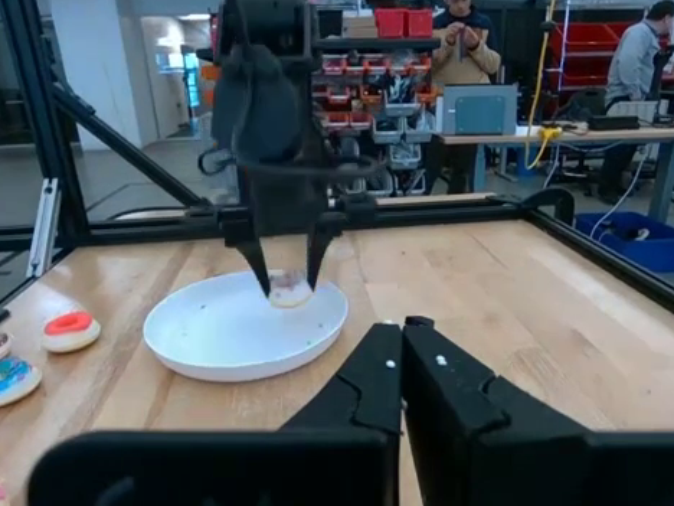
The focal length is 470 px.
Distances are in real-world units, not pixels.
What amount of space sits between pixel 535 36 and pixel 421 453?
4458 millimetres

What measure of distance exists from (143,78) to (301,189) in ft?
16.490

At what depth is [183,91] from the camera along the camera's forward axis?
15.690ft

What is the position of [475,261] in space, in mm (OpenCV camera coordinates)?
(187, 11, 617)

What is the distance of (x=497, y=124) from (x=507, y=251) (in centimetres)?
184.2

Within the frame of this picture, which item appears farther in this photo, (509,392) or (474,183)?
(474,183)

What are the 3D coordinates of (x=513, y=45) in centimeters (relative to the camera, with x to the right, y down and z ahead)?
(146.2, -171.6, 378.1)

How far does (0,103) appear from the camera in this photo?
15.422 ft

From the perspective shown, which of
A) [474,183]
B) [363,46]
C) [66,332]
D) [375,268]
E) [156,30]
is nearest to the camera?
[66,332]

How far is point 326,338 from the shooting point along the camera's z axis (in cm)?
41.5

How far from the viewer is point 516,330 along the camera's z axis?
1.471 ft

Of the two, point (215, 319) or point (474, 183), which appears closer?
point (215, 319)

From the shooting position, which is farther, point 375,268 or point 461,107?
point 461,107

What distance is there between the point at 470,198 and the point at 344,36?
174.1 centimetres

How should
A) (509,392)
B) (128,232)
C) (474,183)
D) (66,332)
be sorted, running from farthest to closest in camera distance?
(474,183) → (128,232) → (66,332) → (509,392)

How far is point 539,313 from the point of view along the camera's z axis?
0.476 metres

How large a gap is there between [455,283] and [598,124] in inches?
91.57

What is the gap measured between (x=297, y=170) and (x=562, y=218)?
59.5 cm

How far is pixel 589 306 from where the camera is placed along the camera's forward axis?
1.595 ft

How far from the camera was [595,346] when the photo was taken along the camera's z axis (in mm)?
414

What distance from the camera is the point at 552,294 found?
1.693 ft

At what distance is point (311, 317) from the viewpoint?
18.88 inches

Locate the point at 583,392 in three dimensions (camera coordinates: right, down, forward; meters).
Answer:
(0.194, 0.110, 0.356)
